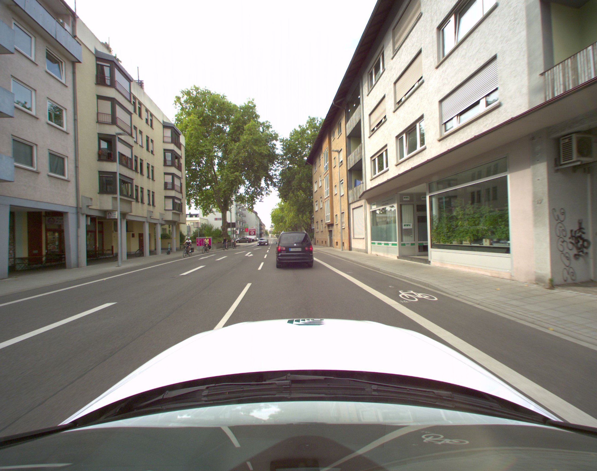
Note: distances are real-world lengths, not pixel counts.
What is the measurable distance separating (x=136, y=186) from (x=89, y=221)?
5934mm

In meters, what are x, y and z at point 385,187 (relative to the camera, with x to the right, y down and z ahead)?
(4.31, -2.41, 11.61)

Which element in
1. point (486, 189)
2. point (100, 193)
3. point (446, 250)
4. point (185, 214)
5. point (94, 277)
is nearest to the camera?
point (446, 250)

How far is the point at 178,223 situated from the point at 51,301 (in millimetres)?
25785

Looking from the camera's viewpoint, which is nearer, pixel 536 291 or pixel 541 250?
pixel 536 291

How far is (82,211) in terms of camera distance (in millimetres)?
14124

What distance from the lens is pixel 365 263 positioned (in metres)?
10.9

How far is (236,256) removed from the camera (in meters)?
18.2

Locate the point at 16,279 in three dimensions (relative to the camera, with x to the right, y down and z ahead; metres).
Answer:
(-12.98, 2.04, 10.12)

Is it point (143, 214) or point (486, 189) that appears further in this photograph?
point (143, 214)

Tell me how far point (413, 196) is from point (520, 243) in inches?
241

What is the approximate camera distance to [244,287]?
6.60 meters

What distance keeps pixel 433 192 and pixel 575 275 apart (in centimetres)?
461

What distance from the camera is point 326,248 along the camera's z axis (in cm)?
2273

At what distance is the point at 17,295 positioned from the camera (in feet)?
24.4

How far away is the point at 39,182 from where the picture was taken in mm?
11692

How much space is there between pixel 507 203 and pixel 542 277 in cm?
202

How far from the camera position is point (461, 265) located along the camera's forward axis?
7725 mm

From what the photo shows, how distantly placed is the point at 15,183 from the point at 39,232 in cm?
678

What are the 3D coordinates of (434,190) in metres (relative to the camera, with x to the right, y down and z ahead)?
(5.36, -1.77, 9.05)

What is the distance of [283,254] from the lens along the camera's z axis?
31.4 ft

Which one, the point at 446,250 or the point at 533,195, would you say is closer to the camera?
the point at 533,195

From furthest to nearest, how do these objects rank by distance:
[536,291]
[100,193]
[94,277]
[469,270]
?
[100,193] > [94,277] > [469,270] > [536,291]
